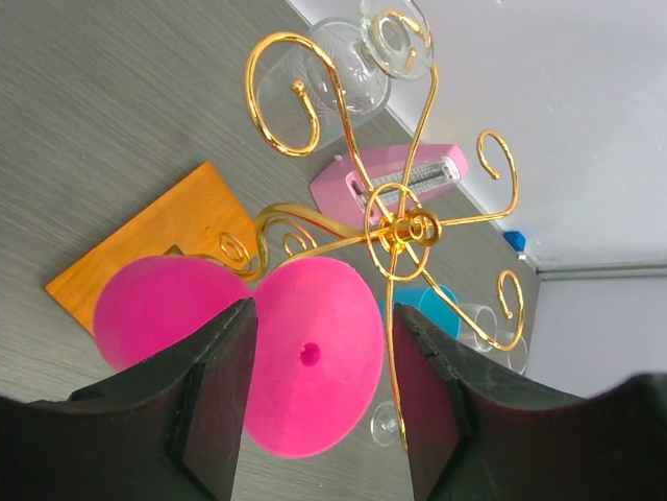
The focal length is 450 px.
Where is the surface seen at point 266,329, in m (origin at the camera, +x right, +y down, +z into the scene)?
(-0.024, 0.028, 0.163)

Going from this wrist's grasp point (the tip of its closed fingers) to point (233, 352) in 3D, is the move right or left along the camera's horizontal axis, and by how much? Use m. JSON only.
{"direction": "left", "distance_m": 0.021}

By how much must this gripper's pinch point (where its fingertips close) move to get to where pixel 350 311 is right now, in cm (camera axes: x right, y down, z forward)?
(1.1, 0.5, 2.7)

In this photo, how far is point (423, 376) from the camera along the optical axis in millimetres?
97

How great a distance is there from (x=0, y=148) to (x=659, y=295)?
1.132m

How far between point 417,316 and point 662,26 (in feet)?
2.028

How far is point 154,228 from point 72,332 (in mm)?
125

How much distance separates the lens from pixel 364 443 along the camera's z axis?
661mm

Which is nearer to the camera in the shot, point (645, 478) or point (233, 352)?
point (645, 478)

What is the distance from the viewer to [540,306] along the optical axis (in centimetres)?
110.5

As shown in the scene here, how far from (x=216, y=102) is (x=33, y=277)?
0.279 meters

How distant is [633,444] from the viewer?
1.42 inches

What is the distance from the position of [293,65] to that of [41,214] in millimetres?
287

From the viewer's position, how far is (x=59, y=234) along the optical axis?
1.377 feet

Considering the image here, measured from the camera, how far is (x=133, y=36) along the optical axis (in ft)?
1.586

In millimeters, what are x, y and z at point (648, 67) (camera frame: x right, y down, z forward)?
(409, -237, 582)

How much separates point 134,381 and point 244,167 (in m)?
0.505

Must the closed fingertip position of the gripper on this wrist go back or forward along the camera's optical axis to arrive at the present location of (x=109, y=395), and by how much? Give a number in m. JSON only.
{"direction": "back", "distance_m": 0.078}

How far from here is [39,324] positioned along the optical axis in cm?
40.3

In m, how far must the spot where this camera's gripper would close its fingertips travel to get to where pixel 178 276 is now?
0.126

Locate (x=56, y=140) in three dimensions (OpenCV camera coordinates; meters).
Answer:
(-0.264, -0.105, 0.425)

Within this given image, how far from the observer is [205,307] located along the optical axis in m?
0.234

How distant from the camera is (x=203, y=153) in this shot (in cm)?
52.8

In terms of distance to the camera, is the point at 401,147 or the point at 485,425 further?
the point at 401,147

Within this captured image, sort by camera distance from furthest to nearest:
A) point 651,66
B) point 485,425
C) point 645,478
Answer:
point 651,66, point 485,425, point 645,478

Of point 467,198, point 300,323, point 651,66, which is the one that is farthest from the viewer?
point 467,198

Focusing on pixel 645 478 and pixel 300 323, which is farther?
pixel 300 323
